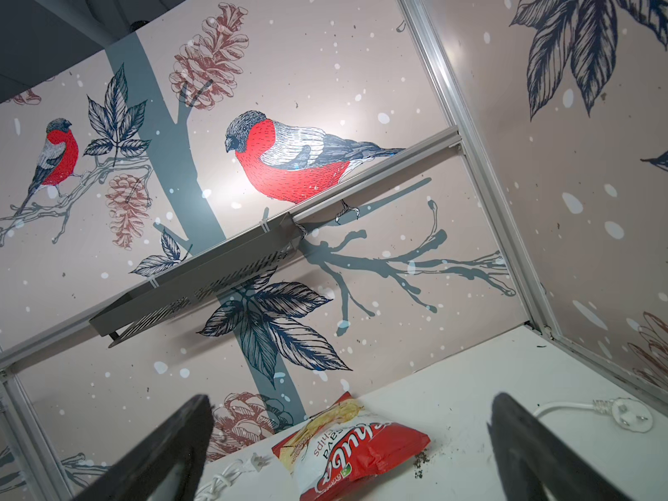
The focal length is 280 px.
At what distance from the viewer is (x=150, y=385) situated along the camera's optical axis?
2.382 feet

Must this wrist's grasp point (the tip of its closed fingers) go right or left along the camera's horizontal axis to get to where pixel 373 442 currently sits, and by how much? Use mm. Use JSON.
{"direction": "right", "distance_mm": 49}

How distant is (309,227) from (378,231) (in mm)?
161

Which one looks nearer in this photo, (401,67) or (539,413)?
(539,413)

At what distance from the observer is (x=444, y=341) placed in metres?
0.64

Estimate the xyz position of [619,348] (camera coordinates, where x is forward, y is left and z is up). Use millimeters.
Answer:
(408, -440, -141)

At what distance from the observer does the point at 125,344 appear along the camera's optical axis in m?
0.73

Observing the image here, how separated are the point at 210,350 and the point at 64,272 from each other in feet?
1.31

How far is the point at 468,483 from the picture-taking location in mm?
336

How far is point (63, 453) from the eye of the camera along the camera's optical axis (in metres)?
0.75

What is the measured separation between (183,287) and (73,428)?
0.57m

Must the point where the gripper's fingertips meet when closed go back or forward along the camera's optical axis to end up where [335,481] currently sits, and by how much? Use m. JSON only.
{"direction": "forward", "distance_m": 0.254}

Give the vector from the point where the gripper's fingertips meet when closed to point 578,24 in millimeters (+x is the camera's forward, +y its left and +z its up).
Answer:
(155, -228, 251)

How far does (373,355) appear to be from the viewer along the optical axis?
662 mm

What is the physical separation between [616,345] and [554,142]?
316mm

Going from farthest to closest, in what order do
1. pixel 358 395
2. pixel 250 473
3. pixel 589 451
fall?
pixel 358 395
pixel 250 473
pixel 589 451

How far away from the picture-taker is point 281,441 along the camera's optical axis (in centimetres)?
61.9

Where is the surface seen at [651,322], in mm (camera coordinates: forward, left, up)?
(327, -396, -84)

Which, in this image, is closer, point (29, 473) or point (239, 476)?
point (239, 476)

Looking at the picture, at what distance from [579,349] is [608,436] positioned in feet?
0.83

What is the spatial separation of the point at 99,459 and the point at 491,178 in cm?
112.0

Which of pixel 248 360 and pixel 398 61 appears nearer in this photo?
pixel 398 61

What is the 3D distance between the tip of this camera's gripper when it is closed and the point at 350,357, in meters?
0.60

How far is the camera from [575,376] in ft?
1.30

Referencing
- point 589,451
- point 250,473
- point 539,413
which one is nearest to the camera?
point 589,451

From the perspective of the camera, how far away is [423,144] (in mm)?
572

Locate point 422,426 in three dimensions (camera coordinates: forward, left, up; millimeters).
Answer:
(460, -147, -271)
